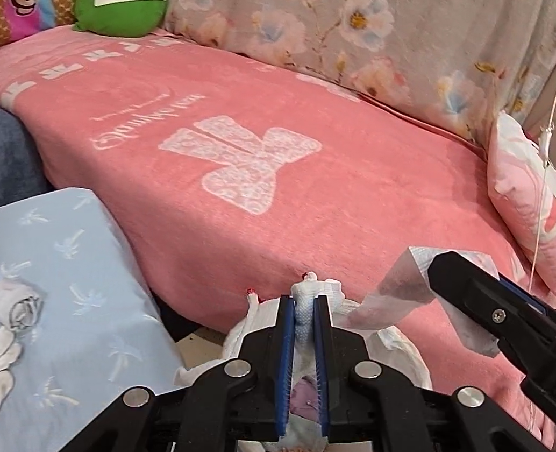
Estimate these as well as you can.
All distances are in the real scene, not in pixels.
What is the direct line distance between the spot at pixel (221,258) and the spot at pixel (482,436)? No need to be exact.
Just about 42 cm.
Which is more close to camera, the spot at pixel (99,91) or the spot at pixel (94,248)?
Pretty sure it's the spot at pixel (94,248).
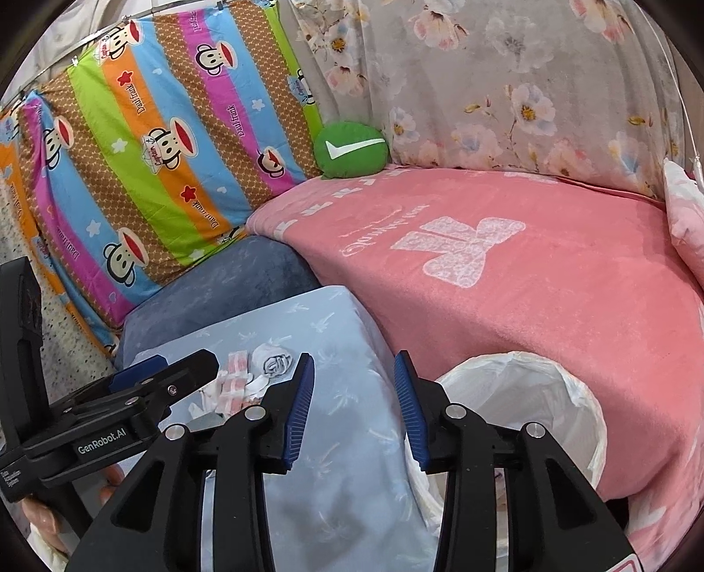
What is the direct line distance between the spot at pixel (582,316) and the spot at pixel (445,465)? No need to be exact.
Just about 37 cm.
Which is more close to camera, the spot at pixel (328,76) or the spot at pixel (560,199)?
Pretty sure it's the spot at pixel (560,199).
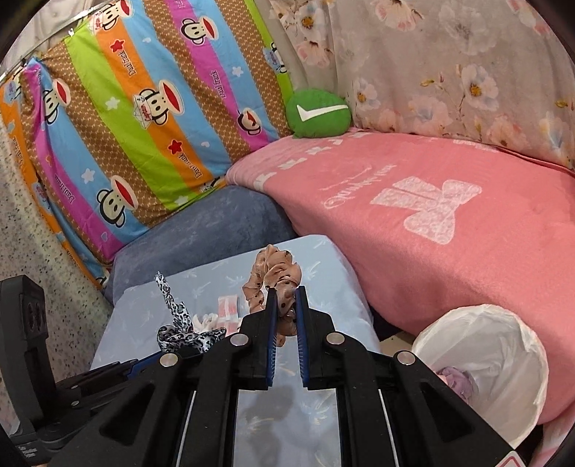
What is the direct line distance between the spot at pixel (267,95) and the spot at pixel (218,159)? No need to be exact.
Just about 44 cm.
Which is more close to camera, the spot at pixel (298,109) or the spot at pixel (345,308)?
Pretty sure it's the spot at pixel (345,308).
